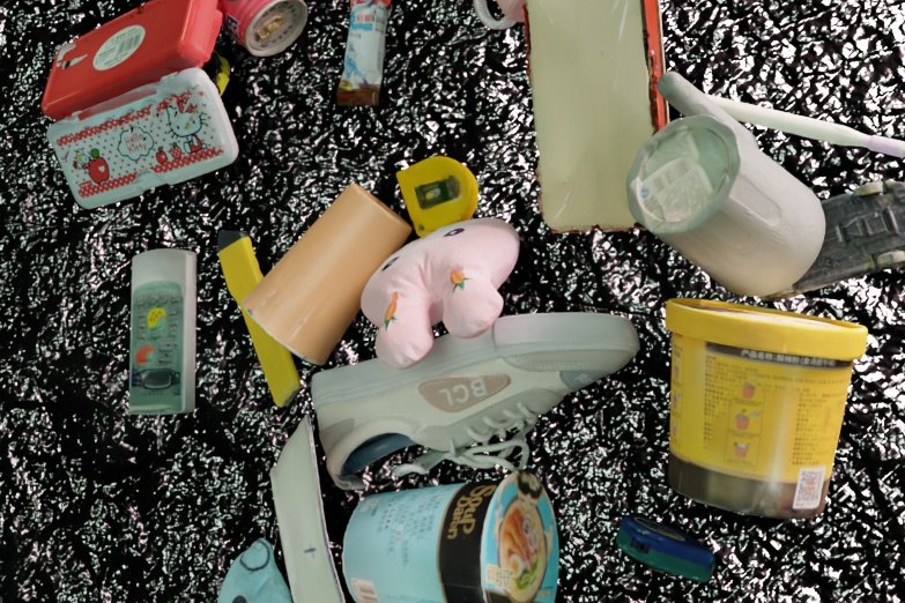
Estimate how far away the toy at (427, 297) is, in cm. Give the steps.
Edge pixels: (361, 310), (519, 240)
Actual size ≈ 11.8 cm
Size in pixels = sqrt((519 - 361)^2 + (310 - 240)^2) = 173 px
Focal length ≈ 1060 px
Distance from the camera = focal length * actual size / size in pixels = 1060 * 11.8 / 173 = 72.3 cm
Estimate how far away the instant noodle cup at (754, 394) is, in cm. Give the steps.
Edge pixels: (765, 308), (765, 517)
Actual size ≈ 12.8 cm
Size in pixels = 517 - 308 = 209 px
Distance from the camera = focal length * actual size / size in pixels = 1060 * 12.8 / 209 = 64.9 cm
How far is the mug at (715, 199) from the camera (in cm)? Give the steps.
Edge pixels: (647, 140), (813, 264)
Actual size ≈ 13.0 cm
Size in pixels = sqrt((813 - 647)^2 + (264 - 140)^2) = 207 px
Distance from the camera = focal length * actual size / size in pixels = 1060 * 13.0 / 207 = 66.6 cm
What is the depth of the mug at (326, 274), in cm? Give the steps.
Edge pixels: (383, 204), (276, 341)
Actual size ≈ 13.1 cm
Size in pixels = sqrt((383 - 276)^2 + (341 - 204)^2) = 174 px
Distance from the camera = focal length * actual size / size in pixels = 1060 * 13.1 / 174 = 79.8 cm
